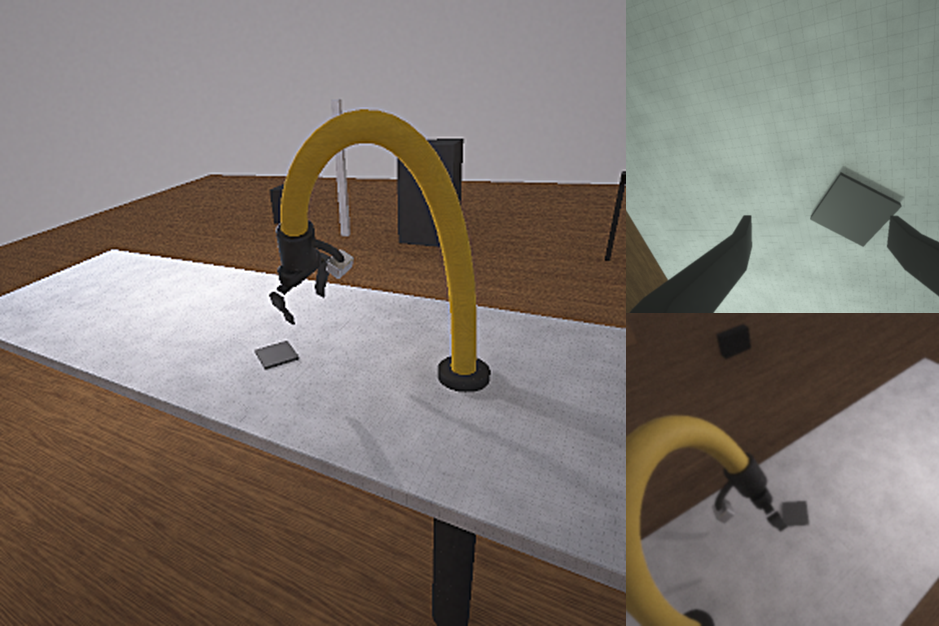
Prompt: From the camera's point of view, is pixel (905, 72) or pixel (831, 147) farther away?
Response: pixel (831, 147)

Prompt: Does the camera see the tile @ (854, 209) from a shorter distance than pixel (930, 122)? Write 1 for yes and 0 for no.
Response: 0

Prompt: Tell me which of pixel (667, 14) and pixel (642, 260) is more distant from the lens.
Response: pixel (642, 260)

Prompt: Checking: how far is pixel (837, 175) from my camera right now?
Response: 24.2 centimetres

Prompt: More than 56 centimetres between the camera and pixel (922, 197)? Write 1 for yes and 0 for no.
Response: 0

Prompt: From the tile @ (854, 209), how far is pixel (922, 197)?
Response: 7.1 centimetres

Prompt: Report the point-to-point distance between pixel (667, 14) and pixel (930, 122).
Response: 26.8 centimetres

